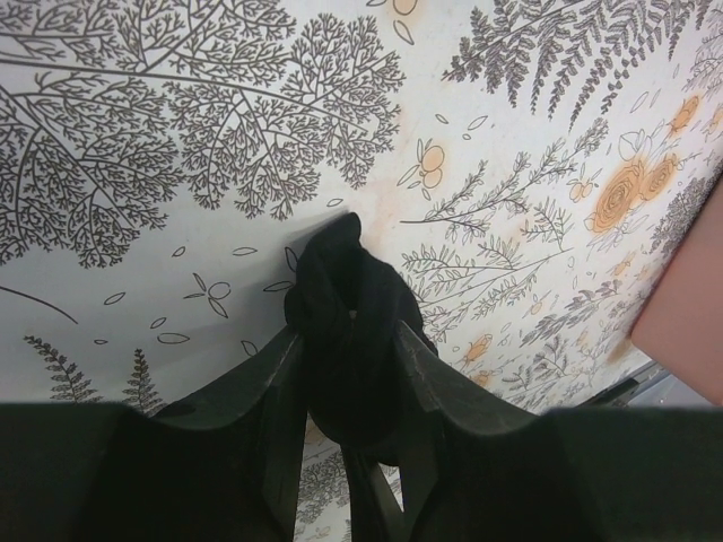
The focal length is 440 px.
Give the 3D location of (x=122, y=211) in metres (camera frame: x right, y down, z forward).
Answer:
(-0.058, -0.016, 0.110)

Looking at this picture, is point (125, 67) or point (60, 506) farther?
point (125, 67)

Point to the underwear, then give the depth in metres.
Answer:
(339,282), 0.146 metres

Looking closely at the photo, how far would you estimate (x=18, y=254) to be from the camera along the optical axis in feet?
0.338

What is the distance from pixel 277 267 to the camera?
14.6cm

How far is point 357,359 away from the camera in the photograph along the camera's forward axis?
0.130 m

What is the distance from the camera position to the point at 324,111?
0.126m

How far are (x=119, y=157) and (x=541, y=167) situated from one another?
0.168 m

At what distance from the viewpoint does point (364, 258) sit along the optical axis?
148mm

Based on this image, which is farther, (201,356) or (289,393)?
(201,356)

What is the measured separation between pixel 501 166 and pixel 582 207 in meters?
0.081

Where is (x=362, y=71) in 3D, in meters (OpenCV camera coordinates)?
(0.003, -0.058, 0.126)

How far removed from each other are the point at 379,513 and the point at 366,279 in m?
0.086

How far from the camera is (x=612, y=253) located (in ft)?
0.942

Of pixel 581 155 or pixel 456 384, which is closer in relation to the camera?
pixel 456 384

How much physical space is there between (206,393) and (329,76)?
88 millimetres

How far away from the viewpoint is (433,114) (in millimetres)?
148

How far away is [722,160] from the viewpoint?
0.305 metres
